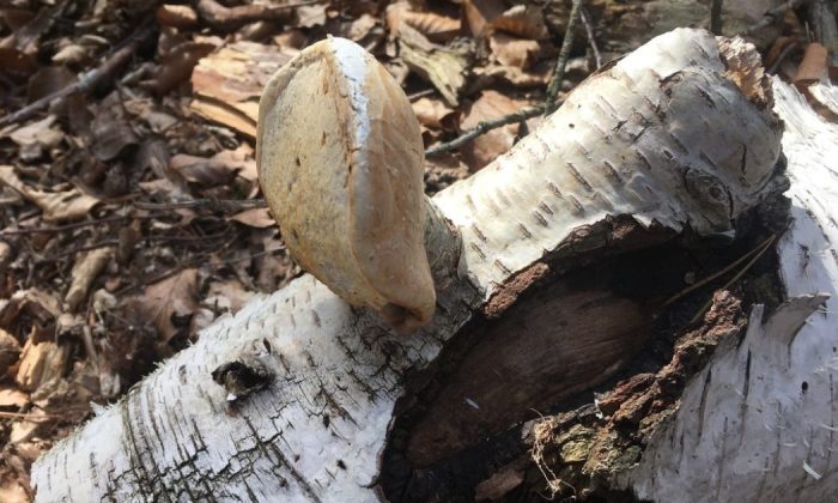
breadth of the broken branch stub seen at column 631, row 156 (metres): 0.070
longest extent of the birch polypore mushroom seen at column 347, row 179 (metres): 0.104
the birch polypore mushroom seen at column 347, row 179 camera range (metres): 0.341
